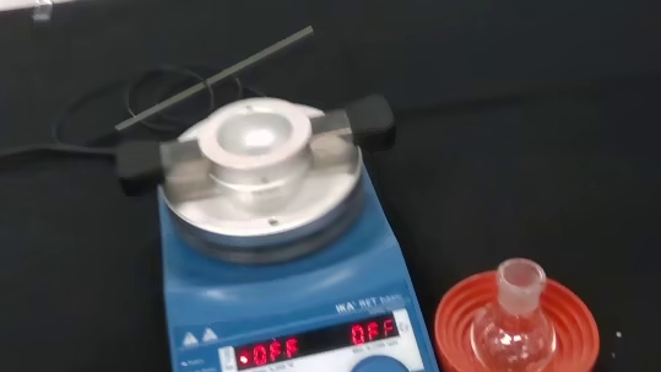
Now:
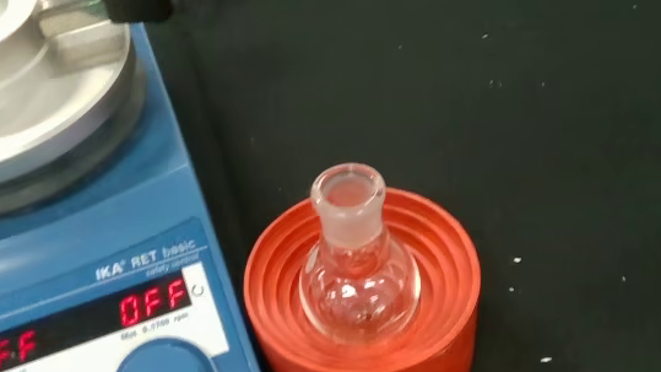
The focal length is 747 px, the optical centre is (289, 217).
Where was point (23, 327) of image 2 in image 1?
[290, 336]
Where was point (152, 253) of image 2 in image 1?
[373, 299]
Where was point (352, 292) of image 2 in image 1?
[508, 342]
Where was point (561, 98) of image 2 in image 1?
[656, 222]
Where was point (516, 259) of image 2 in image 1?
[618, 334]
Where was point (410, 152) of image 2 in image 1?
[540, 249]
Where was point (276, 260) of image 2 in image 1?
[453, 314]
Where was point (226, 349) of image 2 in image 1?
[422, 367]
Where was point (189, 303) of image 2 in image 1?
[397, 335]
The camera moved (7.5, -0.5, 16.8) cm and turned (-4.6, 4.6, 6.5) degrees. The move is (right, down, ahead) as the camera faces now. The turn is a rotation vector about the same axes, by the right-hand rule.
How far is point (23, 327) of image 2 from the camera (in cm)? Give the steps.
Match in image 1: (290, 336)
Lens distortion: small
Without the rotation = (290, 336) rotated by (4.6, -4.6, -6.5) degrees = (240, 278)
Disparity in x = 240 - 23 = 217 px
Pixels from centre = 240 - 289 = -49 px
Depth = (focal length * move right - pixels from centre * move ahead) / disparity = (747 * 7.5 - (-49) * 16.8) / 217 = (5602.5 - (-823.2)) / 217 = 6425.7 / 217 = 29.6 cm
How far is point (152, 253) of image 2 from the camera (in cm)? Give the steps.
Match in image 1: (373, 299)
Lens distortion: small
Without the rotation = (373, 299) rotated by (4.6, -4.6, -6.5) degrees = (318, 232)
Disparity in x = 318 - 152 = 166 px
Pixels from centre = 318 - 289 = 29 px
Depth = (focal length * move right - pixels from centre * move ahead) / disparity = (747 * 7.5 - 29 * 16.8) / 166 = (5602.5 - 487.2) / 166 = 5115.3 / 166 = 30.8 cm
